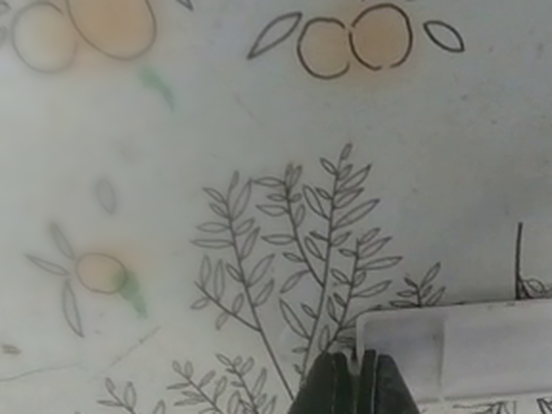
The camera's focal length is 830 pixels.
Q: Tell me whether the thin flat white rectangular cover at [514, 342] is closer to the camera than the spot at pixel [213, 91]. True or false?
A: false
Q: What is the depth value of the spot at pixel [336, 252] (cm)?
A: around 13.6 centimeters
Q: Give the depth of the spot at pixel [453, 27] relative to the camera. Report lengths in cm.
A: around 11.7 centimeters
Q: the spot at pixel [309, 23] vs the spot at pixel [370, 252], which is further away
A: the spot at pixel [370, 252]
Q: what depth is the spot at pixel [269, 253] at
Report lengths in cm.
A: around 13.6 centimeters
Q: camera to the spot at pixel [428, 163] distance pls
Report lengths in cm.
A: around 12.8 centimeters
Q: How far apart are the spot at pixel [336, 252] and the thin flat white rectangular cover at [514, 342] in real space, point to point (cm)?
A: around 3.9 centimeters
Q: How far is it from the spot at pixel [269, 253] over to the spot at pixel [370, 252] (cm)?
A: around 1.7 centimeters
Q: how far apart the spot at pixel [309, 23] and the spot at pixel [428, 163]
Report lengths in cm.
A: around 2.9 centimeters
